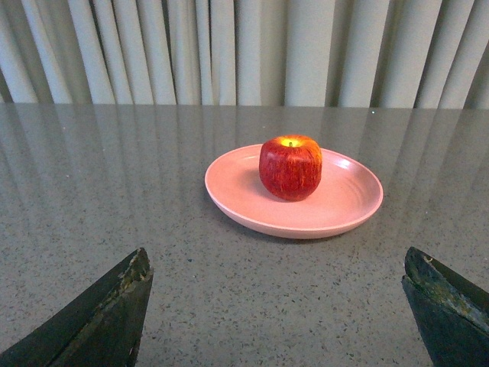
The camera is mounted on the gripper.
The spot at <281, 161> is 2.3 inches above the table.
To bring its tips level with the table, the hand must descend 4.7 inches.
